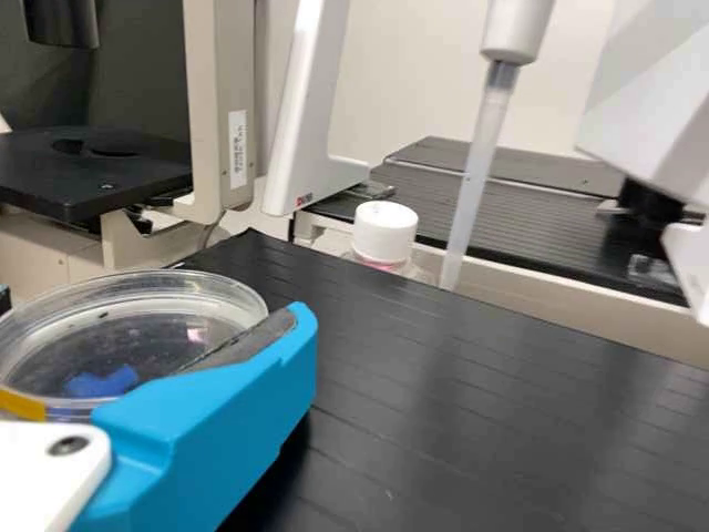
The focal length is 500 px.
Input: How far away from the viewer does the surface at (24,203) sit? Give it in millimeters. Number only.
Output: 300
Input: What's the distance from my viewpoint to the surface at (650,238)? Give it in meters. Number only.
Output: 0.429
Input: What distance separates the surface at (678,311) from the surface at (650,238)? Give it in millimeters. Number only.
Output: 140
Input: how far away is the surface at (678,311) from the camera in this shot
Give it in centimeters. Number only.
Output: 31.0
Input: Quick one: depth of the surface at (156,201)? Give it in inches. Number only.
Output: 13.7
